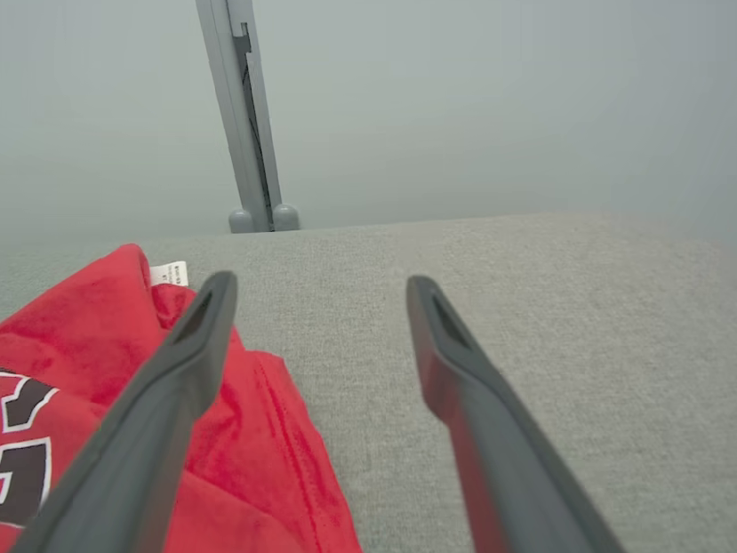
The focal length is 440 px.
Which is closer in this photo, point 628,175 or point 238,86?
point 238,86

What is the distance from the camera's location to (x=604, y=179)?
0.66 meters

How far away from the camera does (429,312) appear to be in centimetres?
9.3

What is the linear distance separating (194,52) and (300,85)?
0.469 ft

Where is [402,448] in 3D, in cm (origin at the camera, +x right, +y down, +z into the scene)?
(1.6, 8.0, 20.7)

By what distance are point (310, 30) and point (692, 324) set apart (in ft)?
1.63

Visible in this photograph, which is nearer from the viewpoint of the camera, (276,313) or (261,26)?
(276,313)

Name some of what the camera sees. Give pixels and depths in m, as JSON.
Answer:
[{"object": "jersey", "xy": [61, 322], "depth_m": 0.232}, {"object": "bare counter", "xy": [559, 302], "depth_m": 0.293}]

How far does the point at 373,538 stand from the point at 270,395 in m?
0.07

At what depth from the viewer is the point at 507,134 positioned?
2.015 feet

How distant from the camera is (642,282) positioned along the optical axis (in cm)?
31.2

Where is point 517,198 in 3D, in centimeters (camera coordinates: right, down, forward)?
(22.4, -11.8, 67.3)

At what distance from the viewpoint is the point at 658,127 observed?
614 millimetres

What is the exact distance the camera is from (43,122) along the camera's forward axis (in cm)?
56.2

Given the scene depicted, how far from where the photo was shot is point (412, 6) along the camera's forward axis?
519 millimetres

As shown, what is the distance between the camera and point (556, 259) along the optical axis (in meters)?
0.34

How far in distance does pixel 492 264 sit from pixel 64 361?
0.933 feet

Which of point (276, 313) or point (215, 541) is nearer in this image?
point (215, 541)
